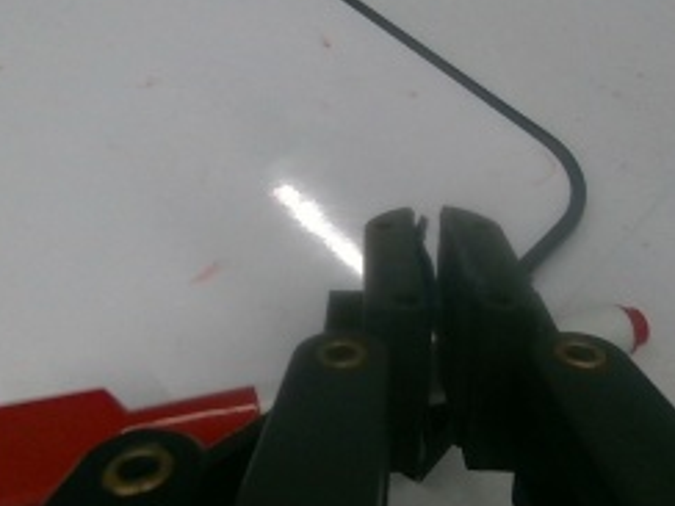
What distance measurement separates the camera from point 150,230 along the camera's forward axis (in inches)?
5.17

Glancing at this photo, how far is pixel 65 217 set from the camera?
133 mm

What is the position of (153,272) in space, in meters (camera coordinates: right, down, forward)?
(-0.037, 0.004, 0.126)

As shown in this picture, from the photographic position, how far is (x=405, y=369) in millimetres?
79

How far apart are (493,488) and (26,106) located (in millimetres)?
136

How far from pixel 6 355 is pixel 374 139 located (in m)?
0.089

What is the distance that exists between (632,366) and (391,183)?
0.079 metres

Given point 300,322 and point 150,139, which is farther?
point 150,139

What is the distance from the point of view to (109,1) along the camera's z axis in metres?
0.169

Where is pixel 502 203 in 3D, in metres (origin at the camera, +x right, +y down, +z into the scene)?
(0.038, -0.011, 0.135)

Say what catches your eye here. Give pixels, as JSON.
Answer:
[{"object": "red marker", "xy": [604, 330]}]

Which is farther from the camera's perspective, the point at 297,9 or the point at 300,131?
the point at 297,9

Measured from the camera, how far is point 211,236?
0.131 metres

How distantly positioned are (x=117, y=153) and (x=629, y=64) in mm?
139

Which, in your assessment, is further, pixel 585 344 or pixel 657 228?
pixel 657 228

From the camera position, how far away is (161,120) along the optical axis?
0.483 feet

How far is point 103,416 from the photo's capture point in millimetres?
100

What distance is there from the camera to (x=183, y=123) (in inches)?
5.77
